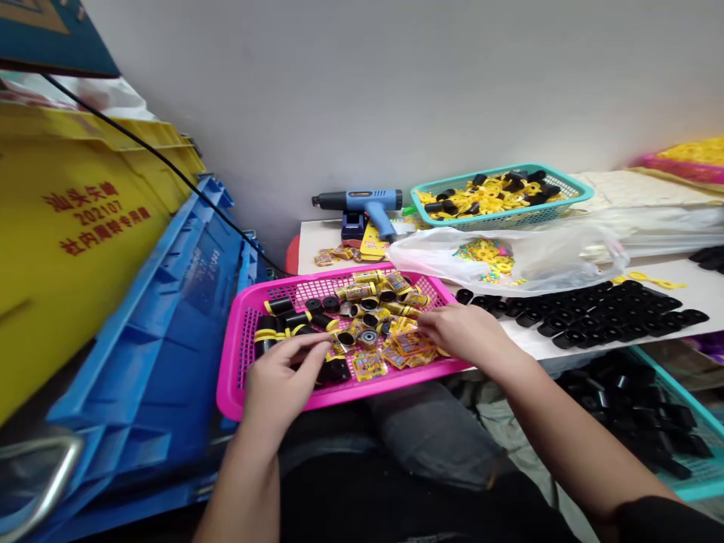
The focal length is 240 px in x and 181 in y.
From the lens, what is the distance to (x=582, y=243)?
412 millimetres

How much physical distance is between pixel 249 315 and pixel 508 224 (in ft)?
1.984

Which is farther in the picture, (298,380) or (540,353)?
(540,353)

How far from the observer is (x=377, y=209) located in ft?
2.072

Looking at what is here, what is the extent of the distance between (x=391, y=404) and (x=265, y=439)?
0.220 meters

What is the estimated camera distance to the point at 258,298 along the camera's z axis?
16.93 inches

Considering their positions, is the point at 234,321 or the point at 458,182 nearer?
the point at 234,321

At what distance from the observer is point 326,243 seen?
66.5cm

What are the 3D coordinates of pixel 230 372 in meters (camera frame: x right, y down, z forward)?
(-0.170, 0.172, 0.312)

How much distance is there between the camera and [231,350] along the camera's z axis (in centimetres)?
33.8

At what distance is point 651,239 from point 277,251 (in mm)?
963

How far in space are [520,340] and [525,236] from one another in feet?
0.880

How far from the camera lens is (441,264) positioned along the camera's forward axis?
425mm

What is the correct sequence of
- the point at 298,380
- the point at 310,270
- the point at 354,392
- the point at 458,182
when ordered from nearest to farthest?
the point at 298,380 → the point at 354,392 → the point at 310,270 → the point at 458,182

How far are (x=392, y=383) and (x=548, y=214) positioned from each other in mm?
584

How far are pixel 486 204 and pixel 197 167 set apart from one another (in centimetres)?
61.3

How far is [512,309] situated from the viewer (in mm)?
438

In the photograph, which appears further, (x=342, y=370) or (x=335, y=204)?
(x=335, y=204)

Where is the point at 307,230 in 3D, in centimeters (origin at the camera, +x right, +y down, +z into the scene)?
(-16.3, -16.2, 72.1)

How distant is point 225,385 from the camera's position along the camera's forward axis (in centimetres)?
29.9

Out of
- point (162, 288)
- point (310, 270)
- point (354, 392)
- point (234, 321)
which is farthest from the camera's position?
point (310, 270)

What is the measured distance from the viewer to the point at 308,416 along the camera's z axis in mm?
406

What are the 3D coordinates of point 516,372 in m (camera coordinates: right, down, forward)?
(0.151, 0.131, 0.223)
